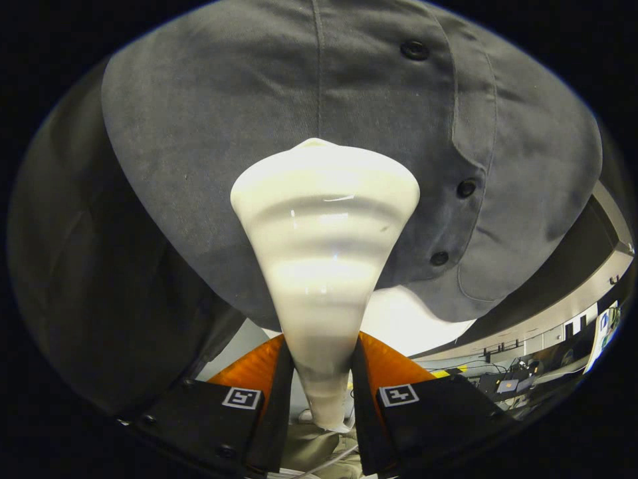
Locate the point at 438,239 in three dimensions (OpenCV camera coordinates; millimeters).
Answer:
(83, -1, 135)

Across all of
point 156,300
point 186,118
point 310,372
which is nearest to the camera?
point 186,118

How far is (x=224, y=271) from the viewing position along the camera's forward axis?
0.174 meters

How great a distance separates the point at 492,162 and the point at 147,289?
38.42 inches

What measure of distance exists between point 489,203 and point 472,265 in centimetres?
6.8

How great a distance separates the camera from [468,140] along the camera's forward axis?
84mm

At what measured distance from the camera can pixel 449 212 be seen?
11.7 cm

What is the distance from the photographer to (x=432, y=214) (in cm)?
12.0

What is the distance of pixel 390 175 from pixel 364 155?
0.058 ft

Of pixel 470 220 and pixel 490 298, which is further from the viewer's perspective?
pixel 490 298

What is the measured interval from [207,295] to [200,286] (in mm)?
93

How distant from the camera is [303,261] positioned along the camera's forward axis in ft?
0.364

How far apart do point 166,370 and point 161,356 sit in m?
0.103

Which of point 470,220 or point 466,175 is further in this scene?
point 470,220

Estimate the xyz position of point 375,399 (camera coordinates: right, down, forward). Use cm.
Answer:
(2.3, 7.4, 6.3)

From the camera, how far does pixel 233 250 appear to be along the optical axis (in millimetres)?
155

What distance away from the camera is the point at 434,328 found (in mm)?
231

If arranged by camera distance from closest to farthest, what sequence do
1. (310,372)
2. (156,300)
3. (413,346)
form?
(310,372) → (413,346) → (156,300)

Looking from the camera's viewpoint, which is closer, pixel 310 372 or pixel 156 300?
pixel 310 372

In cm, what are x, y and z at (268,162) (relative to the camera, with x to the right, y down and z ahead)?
(-2.6, -4.5, 10.3)

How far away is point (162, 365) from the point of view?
612mm

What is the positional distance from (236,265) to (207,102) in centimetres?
13.8

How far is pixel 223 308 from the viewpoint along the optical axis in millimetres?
1110
